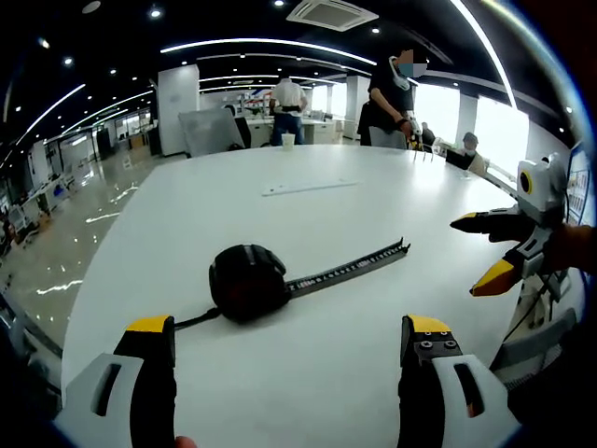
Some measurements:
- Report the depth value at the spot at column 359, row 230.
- It's 38.7 centimetres away.
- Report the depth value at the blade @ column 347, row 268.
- It's 28.3 centimetres away.
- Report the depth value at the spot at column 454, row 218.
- It's 44.6 centimetres away.
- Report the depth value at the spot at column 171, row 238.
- It's 35.2 centimetres away.
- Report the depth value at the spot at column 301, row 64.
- It's 466.3 centimetres away.
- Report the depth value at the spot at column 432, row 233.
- It's 38.0 centimetres away.
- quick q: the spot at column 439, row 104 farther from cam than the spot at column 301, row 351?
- Yes
